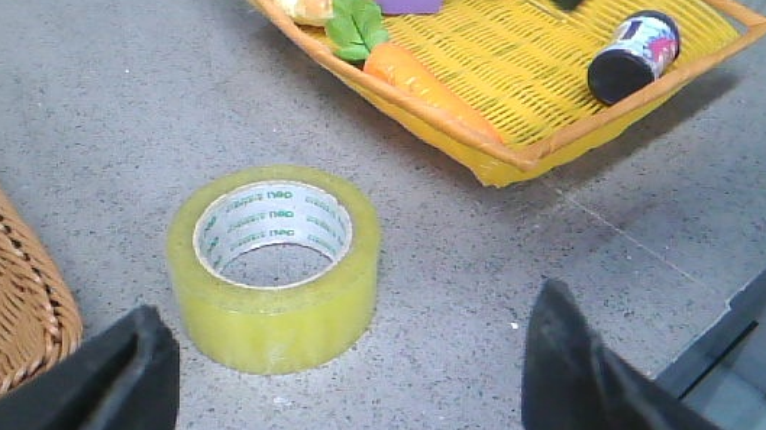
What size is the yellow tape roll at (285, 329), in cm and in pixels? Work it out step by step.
True size ≈ 11.7 cm
Edges: (273, 167), (273, 372)
Apparent size = 372 - 167 = 205 px
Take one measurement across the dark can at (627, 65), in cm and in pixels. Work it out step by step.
True size ≈ 8.4 cm
Edges: (600, 98), (669, 16)
Apparent size = √((669 - 600)² + (98 - 16)²) = 107 px
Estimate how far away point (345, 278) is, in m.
0.35
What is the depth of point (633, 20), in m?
0.54
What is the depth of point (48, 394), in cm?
8.0
